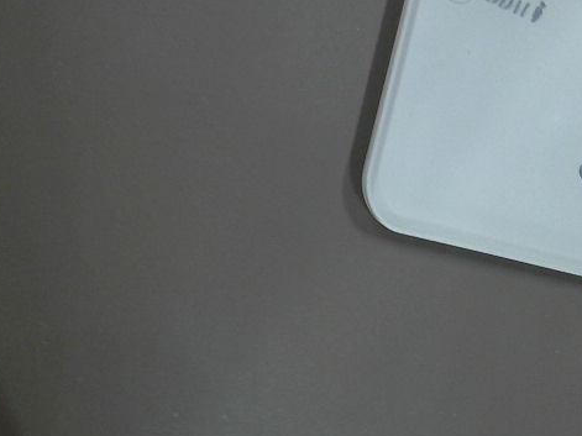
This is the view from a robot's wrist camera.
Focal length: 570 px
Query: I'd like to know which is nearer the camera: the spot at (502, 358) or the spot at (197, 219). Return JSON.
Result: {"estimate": "spot at (197, 219)"}
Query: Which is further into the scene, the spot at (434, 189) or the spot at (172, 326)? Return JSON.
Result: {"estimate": "spot at (434, 189)"}
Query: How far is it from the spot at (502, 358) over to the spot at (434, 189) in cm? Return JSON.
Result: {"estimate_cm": 15.1}
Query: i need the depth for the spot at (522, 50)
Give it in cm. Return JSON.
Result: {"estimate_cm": 41.7}
